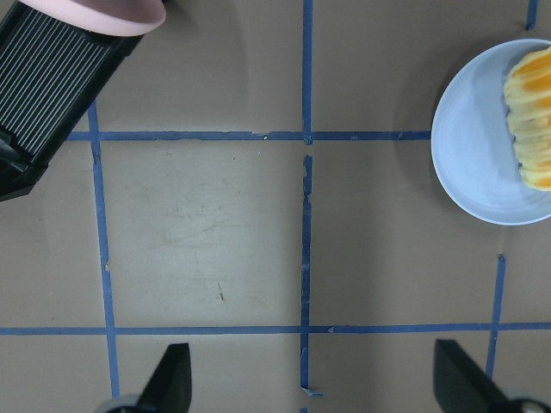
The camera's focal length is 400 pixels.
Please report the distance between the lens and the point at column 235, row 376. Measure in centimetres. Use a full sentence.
From the lens, the point at column 235, row 376 is about 54.1 cm away.
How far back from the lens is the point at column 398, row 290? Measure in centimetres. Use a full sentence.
The picture puts the point at column 398, row 290 at a depth of 51.4 cm.
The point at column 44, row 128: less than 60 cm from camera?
yes
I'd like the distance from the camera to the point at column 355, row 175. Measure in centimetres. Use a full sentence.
Looking through the camera, the point at column 355, row 175 is about 47.8 cm away.
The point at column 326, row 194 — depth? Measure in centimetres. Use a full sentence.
Along the camera's viewing axis, the point at column 326, row 194 is 48.3 cm out.
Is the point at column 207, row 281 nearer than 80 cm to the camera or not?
yes
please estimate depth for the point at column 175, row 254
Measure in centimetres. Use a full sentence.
Relative to the camera, the point at column 175, row 254 sits at a depth of 49.6 cm.
